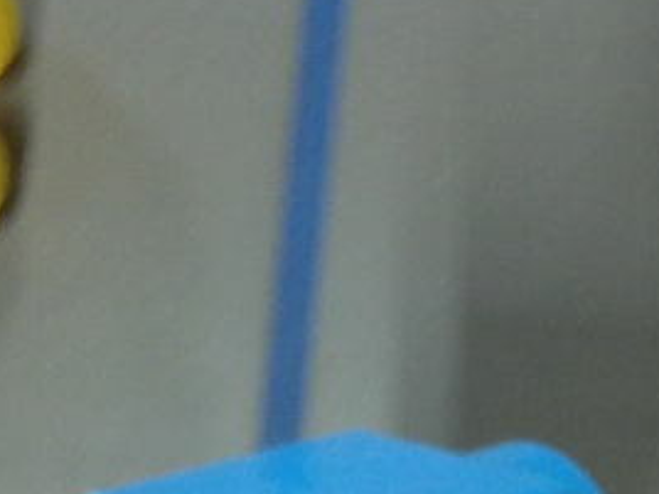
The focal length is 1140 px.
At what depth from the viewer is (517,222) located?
25.9 cm

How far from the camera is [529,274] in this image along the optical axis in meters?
0.258

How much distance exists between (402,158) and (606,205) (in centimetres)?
4.8

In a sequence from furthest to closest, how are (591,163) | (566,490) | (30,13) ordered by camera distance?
(30,13) > (591,163) > (566,490)

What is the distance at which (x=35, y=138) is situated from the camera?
0.277 m

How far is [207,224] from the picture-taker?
0.270 meters

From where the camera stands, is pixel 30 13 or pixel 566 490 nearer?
pixel 566 490

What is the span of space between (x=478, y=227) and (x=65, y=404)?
0.105 m

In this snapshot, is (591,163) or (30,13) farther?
(30,13)

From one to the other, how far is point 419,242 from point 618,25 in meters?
0.067

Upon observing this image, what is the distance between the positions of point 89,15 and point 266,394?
9.7 cm

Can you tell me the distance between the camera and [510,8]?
263 mm

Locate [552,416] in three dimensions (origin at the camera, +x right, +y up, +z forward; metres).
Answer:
(0.051, -0.039, 0.255)

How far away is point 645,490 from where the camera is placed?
0.250 metres

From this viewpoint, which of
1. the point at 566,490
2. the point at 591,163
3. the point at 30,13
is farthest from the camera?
the point at 30,13

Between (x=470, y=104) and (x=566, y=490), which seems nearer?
(x=566, y=490)

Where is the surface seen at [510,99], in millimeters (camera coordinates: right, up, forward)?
(41, 34, 261)

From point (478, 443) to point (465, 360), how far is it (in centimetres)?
1.9

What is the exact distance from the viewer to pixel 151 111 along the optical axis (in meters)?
0.274

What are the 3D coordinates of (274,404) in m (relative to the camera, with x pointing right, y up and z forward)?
(-0.013, -0.036, 0.265)

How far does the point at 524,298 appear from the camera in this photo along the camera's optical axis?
25.8 centimetres

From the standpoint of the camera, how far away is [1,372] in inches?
10.84
